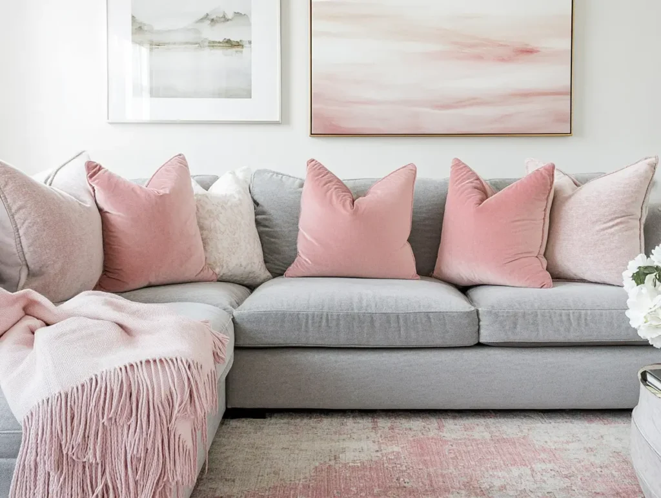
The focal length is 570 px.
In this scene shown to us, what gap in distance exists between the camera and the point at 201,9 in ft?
9.52

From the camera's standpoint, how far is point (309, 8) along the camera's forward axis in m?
2.91

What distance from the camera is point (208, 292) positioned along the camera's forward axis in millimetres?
2068

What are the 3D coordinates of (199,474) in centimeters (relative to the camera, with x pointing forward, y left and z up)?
(160, 37, -63)

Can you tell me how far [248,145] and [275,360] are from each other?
1407mm

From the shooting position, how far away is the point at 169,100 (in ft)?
9.64

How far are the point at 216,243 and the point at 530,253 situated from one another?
1.27m

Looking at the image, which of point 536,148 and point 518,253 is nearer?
point 518,253

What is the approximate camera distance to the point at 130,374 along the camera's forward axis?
1220mm

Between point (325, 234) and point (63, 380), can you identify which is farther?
point (325, 234)

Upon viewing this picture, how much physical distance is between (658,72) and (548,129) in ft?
2.10

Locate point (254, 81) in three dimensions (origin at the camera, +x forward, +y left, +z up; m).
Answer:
(2.94, 0.39, 0.87)

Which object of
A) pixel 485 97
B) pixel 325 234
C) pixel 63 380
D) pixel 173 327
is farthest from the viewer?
pixel 485 97

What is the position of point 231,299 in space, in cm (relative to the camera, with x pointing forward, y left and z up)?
(206, 36, -18)

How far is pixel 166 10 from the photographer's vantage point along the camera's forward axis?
2.90 metres

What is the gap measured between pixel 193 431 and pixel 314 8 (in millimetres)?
2314

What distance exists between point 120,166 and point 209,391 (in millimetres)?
1995

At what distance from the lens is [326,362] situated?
6.42ft

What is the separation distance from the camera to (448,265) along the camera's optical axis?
2.36m

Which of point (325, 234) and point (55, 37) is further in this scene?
point (55, 37)

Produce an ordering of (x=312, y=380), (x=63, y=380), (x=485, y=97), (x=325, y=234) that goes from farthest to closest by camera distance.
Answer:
(x=485, y=97) > (x=325, y=234) > (x=312, y=380) > (x=63, y=380)

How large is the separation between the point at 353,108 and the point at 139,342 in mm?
1910

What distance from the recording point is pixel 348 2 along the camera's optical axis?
290 cm
